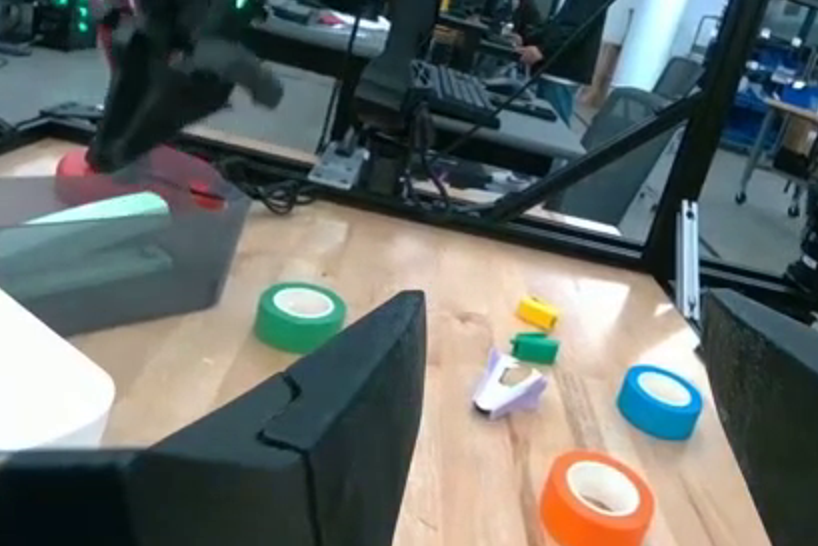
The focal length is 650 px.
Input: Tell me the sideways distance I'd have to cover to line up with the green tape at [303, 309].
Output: 154mm left.
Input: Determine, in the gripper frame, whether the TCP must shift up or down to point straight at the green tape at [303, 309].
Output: It's down in the gripper's frame.
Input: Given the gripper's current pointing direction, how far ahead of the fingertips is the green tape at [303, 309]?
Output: Still 313mm.
